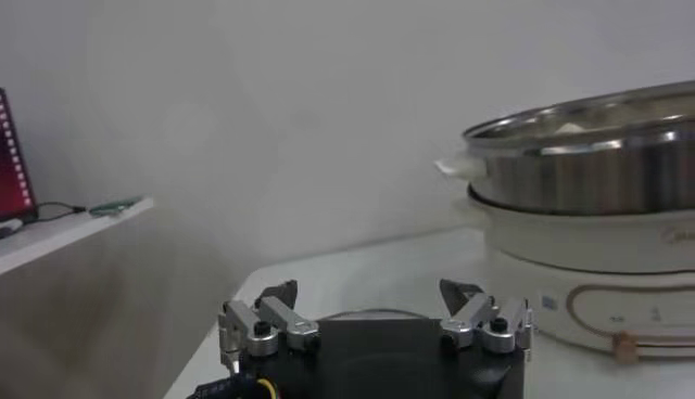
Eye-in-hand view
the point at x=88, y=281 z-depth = 0.829 m
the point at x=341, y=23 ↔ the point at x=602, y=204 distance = 0.546 m
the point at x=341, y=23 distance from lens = 0.661 m
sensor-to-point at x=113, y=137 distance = 0.738 m
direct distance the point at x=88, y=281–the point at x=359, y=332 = 0.914 m
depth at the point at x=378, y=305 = 0.520 m
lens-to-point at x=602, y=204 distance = 0.297 m
